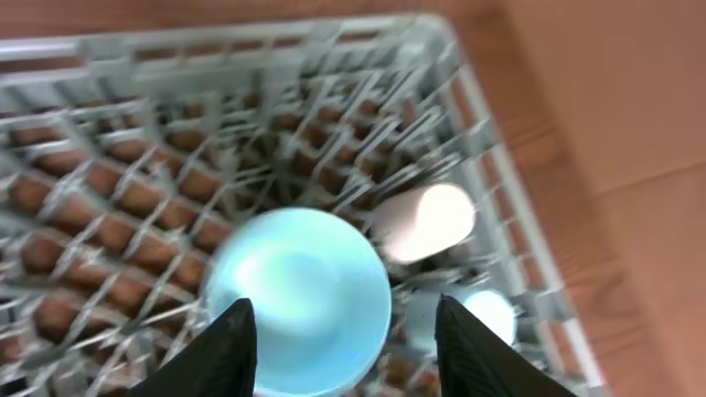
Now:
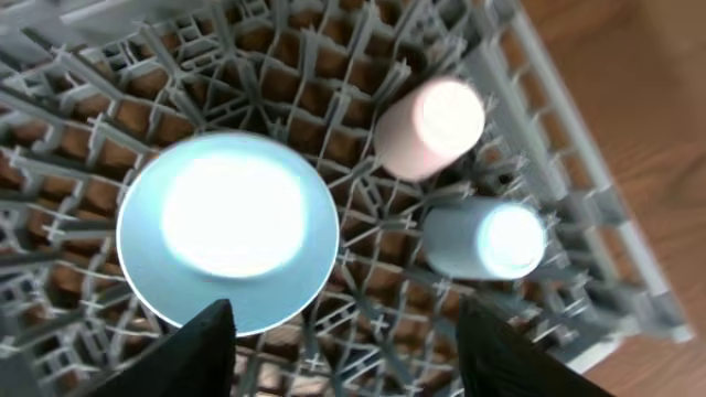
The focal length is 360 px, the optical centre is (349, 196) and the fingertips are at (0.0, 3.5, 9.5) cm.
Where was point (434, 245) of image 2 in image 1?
[416, 322]
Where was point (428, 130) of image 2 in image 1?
[424, 222]
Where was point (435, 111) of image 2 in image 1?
[432, 208]
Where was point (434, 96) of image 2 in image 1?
[434, 196]
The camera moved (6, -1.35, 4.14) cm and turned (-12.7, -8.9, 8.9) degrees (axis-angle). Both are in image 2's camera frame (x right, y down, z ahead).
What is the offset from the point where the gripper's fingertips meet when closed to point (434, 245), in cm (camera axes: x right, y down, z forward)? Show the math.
Match in image 1: (416, 322)
Lens distortion: small
Corrected for the turn = (416, 322) rotated by (12.7, 8.9, -8.9) degrees = (484, 225)
Shift in x = 484 - 434 = 50 px
Pixels from centre = 484 - 349 = 135 px
Depth = (focal length * move right - pixels from centre * move ahead) / shift = (360 * 6 - 135 * 4.14) / 50 = (2160 - 558.9) / 50 = 1601.1 / 50 = 32.0 cm
Right of the camera = (x - centre x) * depth / focal length = (434 - 349) * 32.0 / 360 = 7.6 cm
Down from the camera = (y - centre y) * depth / focal length = (245 - 196) * 32.0 / 360 = 4.4 cm
Offset = (right, down, depth) - fingertips = (7.6, 4.4, 32.0) - (0.0, 3.5, 9.5) = (7.6, 0.9, 22.5) cm
If I closed now, would that point be between the fingertips? no
